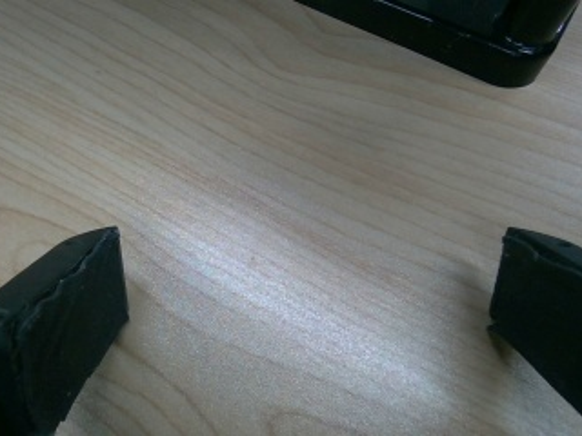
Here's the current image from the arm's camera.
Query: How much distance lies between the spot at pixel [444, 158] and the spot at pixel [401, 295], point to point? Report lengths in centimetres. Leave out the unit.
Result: 4.6
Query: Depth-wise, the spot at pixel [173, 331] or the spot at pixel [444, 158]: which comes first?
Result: spot at pixel [173, 331]
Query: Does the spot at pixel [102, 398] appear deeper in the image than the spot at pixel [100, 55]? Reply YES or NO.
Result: NO
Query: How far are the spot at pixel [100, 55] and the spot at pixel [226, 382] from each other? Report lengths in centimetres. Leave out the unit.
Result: 11.9
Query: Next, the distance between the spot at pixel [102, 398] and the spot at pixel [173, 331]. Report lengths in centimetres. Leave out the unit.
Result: 2.1
